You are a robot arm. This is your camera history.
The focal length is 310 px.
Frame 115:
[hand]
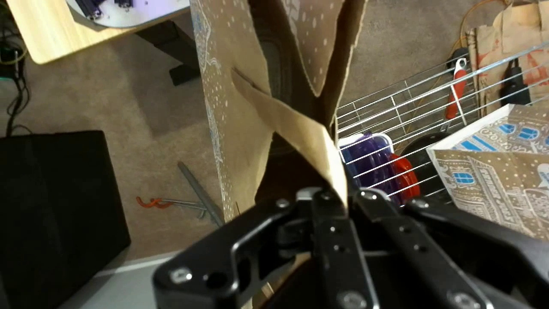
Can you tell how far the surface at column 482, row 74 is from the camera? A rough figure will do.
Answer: 3 feet, roughly.
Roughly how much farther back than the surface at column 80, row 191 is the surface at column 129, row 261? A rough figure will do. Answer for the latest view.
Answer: Estimated 1 foot.
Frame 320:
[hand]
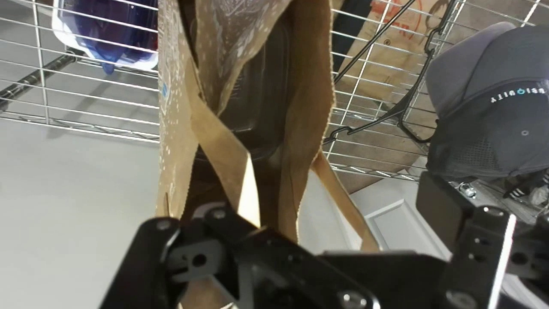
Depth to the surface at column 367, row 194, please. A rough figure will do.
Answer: 7 feet from the camera.
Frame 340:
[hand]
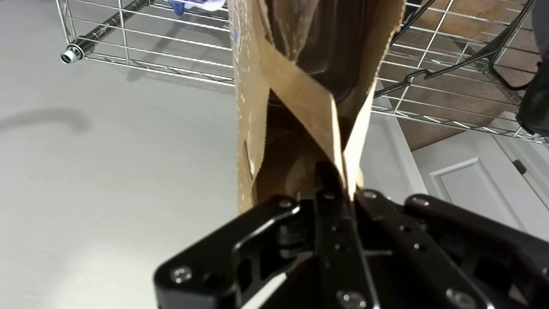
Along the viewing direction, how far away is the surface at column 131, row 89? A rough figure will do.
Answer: Roughly 2 feet.
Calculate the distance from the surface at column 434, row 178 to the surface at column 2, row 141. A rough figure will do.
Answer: 6 feet
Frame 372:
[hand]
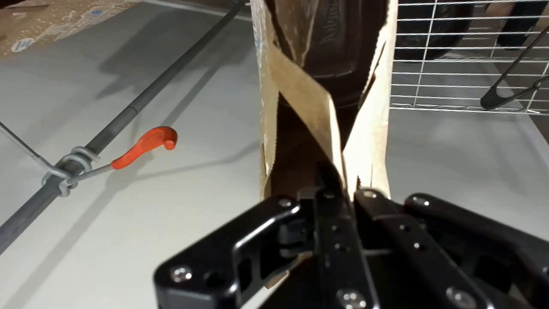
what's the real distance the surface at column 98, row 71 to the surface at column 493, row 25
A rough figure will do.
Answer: That's roughly 4 feet.
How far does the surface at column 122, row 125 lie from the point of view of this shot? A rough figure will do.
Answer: It's roughly 2 feet from the lens.
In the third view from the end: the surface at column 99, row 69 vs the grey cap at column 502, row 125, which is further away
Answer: Looks like the surface at column 99, row 69.
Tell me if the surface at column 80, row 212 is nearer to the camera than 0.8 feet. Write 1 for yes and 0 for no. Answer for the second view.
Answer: 0
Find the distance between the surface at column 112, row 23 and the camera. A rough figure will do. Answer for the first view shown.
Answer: It's 2 feet away.
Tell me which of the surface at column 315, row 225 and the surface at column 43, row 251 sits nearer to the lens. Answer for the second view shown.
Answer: Looks like the surface at column 43, row 251.
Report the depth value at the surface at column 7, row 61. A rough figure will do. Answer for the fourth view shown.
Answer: Maybe 4 feet.
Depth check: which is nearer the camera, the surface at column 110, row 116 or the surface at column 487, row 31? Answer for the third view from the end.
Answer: The surface at column 487, row 31 is the nearer one.
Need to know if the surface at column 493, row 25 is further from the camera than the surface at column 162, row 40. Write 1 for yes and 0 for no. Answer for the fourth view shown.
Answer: 0
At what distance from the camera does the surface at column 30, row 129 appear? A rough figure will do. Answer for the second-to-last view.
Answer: It's roughly 2 feet from the lens.
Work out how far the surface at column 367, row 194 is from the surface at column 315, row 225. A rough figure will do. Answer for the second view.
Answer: Looks like 4 feet.
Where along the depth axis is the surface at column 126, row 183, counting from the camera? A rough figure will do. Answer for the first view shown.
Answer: 5 feet, roughly.
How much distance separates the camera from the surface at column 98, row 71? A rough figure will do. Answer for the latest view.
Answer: Somewhere near 4 feet.
